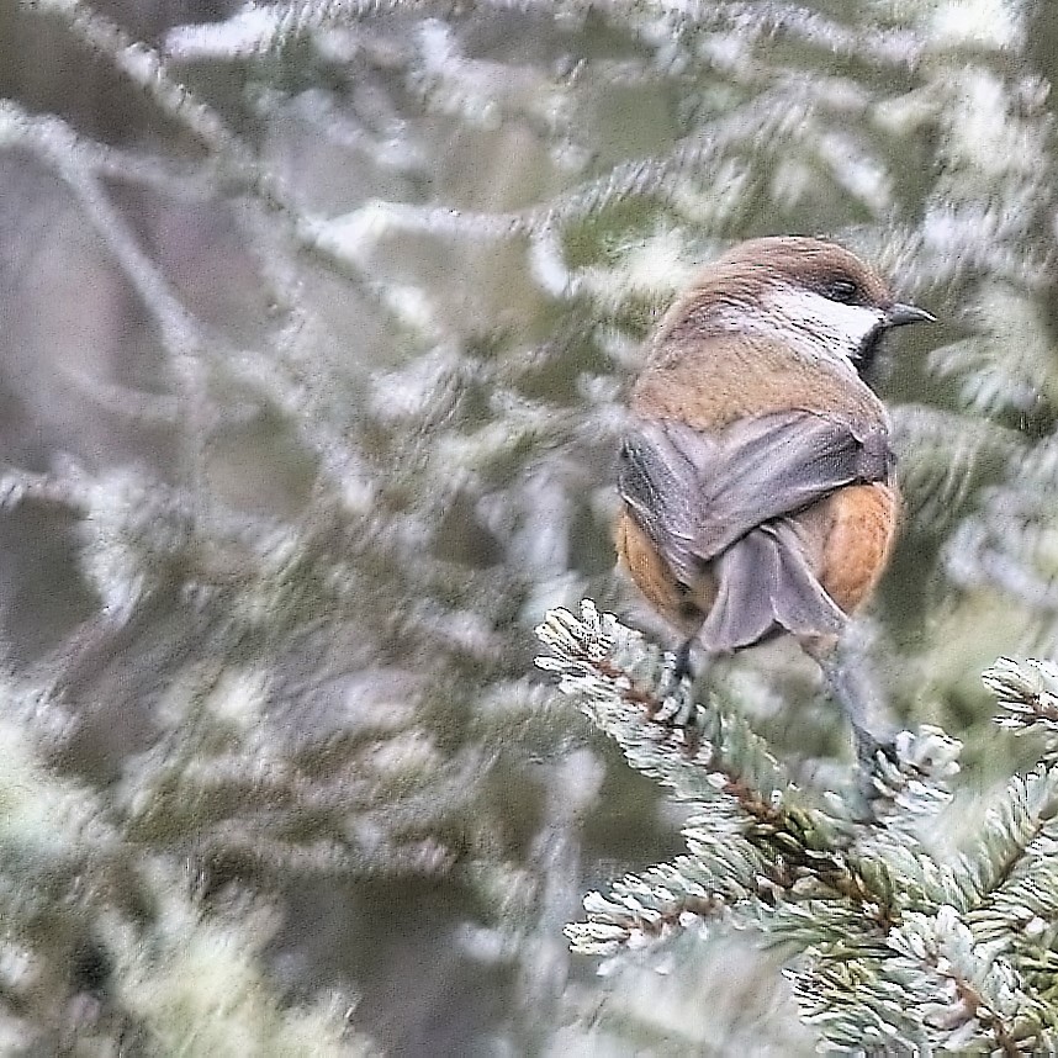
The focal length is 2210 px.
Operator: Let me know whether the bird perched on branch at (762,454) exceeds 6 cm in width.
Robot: No
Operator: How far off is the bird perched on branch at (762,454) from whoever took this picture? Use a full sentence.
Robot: From the look of it, the bird perched on branch at (762,454) is 32.7 cm from the camera.
